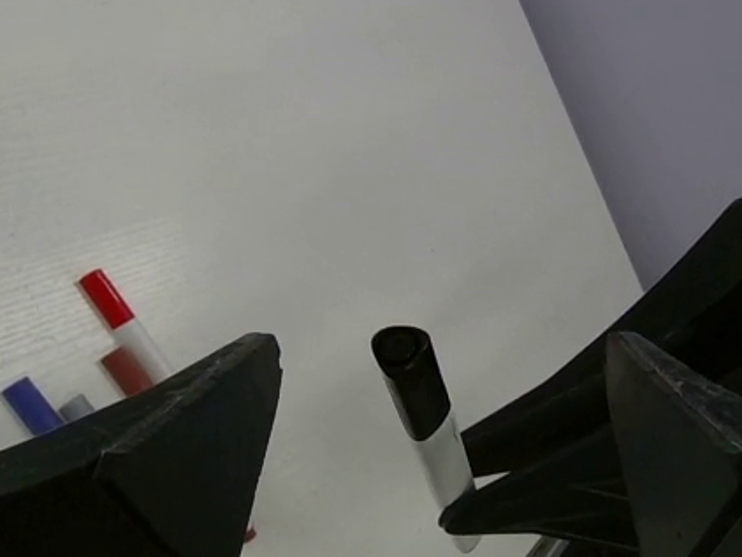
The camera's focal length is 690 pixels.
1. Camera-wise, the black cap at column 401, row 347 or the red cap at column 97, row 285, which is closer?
the black cap
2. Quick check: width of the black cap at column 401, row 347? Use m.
about 0.011m
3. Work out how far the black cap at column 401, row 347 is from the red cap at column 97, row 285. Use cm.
about 26.4cm
